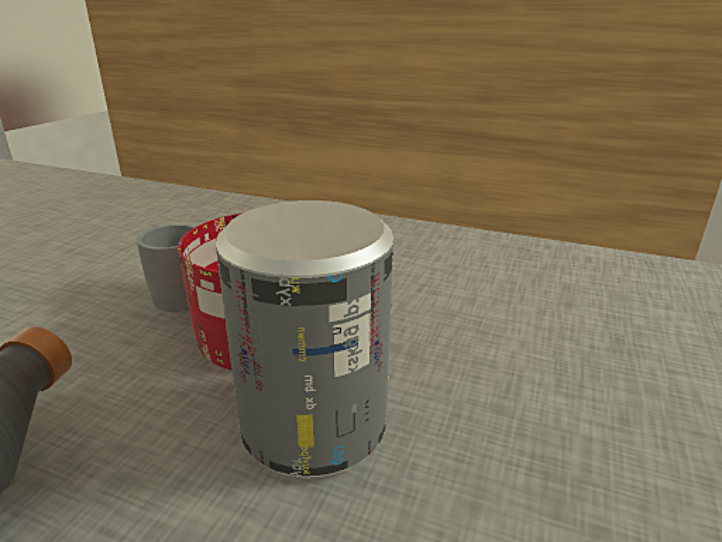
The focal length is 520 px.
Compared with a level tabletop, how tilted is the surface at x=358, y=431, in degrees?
about 90 deg
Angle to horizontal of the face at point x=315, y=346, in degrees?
about 90 deg
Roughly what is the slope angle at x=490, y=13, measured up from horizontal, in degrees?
about 90 deg
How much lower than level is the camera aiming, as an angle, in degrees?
about 27 deg
